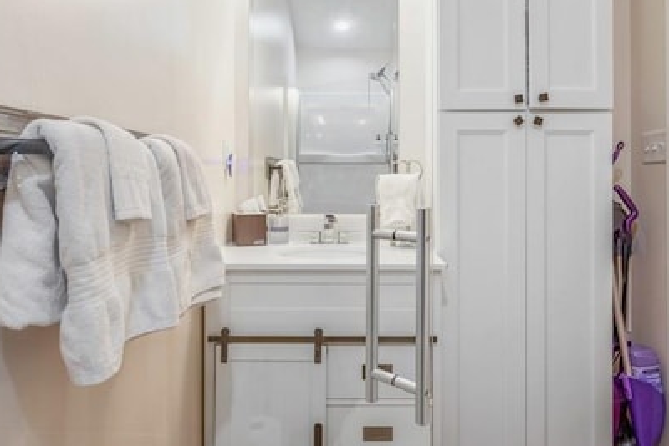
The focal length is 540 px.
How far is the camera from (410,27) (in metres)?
2.22

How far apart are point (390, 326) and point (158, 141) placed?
0.96 metres

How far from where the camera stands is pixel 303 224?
2283 millimetres

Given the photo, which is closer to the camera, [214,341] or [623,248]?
[214,341]

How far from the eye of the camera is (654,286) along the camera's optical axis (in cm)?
198

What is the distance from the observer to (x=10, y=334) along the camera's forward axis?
74cm

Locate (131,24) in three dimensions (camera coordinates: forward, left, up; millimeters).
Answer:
(1124, 421, 414)

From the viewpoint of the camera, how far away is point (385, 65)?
224 centimetres

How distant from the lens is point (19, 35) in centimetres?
75

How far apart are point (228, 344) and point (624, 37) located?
1937 mm

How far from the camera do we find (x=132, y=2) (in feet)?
3.70

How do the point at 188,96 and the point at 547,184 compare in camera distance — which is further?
the point at 547,184

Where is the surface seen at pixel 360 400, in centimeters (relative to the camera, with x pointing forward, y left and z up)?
(167, -8, -54)

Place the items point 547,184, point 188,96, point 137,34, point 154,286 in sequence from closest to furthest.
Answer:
point 154,286 < point 137,34 < point 188,96 < point 547,184

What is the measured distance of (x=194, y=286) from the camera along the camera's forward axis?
3.75ft

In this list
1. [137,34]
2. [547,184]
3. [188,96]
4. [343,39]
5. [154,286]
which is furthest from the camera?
[343,39]

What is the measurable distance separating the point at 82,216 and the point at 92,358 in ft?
0.57

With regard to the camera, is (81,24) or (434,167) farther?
(434,167)

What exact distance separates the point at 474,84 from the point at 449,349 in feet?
3.05

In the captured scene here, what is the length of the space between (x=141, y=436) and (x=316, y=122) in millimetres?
1425

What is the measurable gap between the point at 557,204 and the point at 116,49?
1.48 metres

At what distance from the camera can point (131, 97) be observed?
1.14m

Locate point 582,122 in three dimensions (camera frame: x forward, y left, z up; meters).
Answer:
(1.85, -0.87, 0.35)
